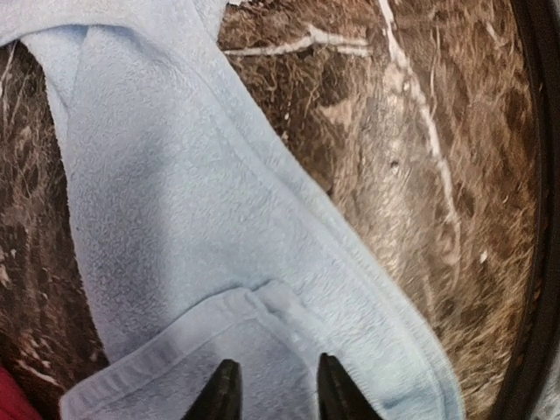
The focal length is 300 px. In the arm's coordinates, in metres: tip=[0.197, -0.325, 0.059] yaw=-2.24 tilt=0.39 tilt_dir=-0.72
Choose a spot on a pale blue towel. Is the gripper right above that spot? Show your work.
Pale blue towel: at (216, 255)
Where the gripper would land: (277, 332)
Error right in the picture ≈ -0.025 m
Error up in the picture ≈ 0.035 m
Picture right, in the arm's axes = (cos(yaw), sin(yaw)) = (cos(-2.24), sin(-2.24)) = (-0.620, -0.784)
Picture up, in the arm's axes = (-sin(yaw), cos(yaw)) = (0.784, -0.620)
Move = error right * picture right + error up * picture up = -0.025 * (-0.620, -0.784) + 0.035 * (0.784, -0.620) = (0.043, -0.002) m
New position = tip + move = (0.197, -0.325) + (0.043, -0.002) = (0.240, -0.327) m
Distance to move = sqrt(0.043^2 + (-0.002)^2) = 0.043 m
Lined up (within 0.02 m)? 0.043 >= 0.02, so no
